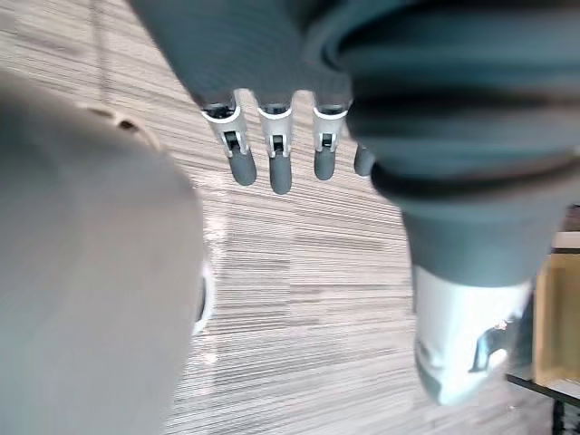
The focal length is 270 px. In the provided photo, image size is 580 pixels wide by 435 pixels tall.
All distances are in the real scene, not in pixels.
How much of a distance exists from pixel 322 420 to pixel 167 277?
2.373 feet

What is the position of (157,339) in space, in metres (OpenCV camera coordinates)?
(-0.055, 0.045, 0.108)

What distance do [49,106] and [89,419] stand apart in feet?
0.34

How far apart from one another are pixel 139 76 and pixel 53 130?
0.49 metres

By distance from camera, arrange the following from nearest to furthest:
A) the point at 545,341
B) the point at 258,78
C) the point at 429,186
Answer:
the point at 429,186 → the point at 258,78 → the point at 545,341

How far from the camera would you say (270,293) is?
59.9cm

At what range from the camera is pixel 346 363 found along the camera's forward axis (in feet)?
2.31

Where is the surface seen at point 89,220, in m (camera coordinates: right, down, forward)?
(-0.068, -0.001, 0.090)

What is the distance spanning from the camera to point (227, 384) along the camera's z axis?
0.55 metres

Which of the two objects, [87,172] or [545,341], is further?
[545,341]

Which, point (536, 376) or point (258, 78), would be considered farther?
point (536, 376)

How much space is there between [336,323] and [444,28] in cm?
71.1

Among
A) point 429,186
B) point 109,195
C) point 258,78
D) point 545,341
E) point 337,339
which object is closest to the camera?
point 429,186

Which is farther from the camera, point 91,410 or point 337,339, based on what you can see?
point 337,339

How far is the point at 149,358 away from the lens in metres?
0.10

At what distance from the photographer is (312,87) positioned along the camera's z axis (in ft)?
0.25

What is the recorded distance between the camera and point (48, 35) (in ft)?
1.37

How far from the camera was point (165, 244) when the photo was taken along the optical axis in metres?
0.12

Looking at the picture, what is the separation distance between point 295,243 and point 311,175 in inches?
6.57

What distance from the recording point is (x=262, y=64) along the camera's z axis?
7.0cm

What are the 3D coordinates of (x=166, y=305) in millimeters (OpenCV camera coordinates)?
(-54, 33, 113)

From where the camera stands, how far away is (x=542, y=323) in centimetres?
100.0

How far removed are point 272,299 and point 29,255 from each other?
551 mm
